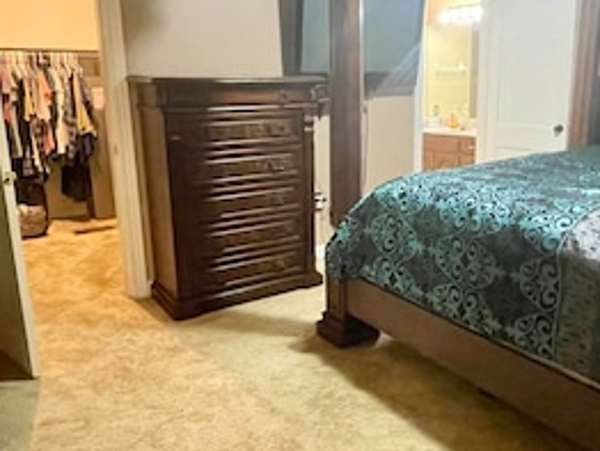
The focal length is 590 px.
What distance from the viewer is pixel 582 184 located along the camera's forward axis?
2275 millimetres

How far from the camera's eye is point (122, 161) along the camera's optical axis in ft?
10.9

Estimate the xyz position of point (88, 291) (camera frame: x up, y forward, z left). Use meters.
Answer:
(-0.38, 3.65, 1.16)

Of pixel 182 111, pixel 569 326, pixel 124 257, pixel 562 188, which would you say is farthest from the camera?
pixel 124 257

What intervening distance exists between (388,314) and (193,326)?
1.05m

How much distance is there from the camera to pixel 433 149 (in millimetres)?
5645

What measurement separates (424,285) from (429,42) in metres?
4.60

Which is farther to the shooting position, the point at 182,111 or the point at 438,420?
the point at 182,111

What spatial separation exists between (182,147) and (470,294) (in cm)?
159

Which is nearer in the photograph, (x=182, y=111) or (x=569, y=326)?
(x=569, y=326)

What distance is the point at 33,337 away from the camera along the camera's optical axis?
265cm

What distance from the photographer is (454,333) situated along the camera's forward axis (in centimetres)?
217

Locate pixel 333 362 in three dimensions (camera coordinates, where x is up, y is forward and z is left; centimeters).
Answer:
(-60, 262, -17)

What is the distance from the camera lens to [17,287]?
2572 millimetres

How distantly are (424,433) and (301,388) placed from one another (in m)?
0.56

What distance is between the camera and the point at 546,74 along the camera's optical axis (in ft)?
13.8

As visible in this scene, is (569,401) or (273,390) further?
(273,390)

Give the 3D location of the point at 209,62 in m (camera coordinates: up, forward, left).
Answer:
(0.93, 3.49, 0.48)

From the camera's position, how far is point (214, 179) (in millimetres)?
3066

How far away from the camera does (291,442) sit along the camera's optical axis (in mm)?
2093

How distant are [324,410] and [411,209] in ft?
2.77

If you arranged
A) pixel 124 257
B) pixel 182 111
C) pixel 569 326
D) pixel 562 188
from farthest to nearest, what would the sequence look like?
pixel 124 257 → pixel 182 111 → pixel 562 188 → pixel 569 326

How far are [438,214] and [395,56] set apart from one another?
88.3 inches
